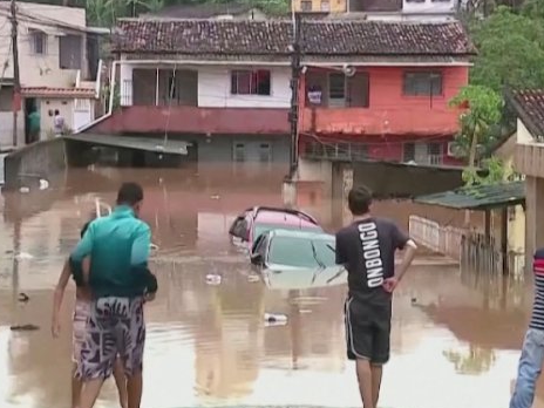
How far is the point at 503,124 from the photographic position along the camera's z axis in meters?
40.7

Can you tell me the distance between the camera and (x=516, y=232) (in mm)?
24287

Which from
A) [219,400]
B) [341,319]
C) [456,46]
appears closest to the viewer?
[219,400]

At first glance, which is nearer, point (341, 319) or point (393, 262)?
point (393, 262)

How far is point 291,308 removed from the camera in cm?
1737

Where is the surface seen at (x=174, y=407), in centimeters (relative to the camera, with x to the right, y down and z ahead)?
(-83, 172, 1066)

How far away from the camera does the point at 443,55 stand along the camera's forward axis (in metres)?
44.9

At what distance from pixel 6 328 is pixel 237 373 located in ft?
13.2

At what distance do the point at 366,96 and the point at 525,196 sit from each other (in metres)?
26.2

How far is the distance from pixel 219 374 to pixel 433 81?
1362 inches

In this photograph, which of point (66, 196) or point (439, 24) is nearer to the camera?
point (66, 196)

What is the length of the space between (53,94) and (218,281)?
34553 millimetres

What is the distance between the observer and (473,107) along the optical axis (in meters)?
37.3

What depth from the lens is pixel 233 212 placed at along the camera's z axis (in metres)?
31.9

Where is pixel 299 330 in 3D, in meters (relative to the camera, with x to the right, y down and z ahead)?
(0.35, 1.58, 15.74)

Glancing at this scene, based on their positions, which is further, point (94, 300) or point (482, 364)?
point (482, 364)

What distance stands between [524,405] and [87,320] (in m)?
3.03

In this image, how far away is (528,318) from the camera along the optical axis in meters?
17.1

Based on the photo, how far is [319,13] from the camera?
197 ft

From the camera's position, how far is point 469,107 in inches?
1528

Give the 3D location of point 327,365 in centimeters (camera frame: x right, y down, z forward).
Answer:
(58, 169, 1319)

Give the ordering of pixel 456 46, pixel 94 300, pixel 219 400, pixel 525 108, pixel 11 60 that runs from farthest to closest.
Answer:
pixel 11 60 > pixel 456 46 > pixel 525 108 > pixel 219 400 > pixel 94 300

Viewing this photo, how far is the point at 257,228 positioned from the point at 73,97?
104 ft
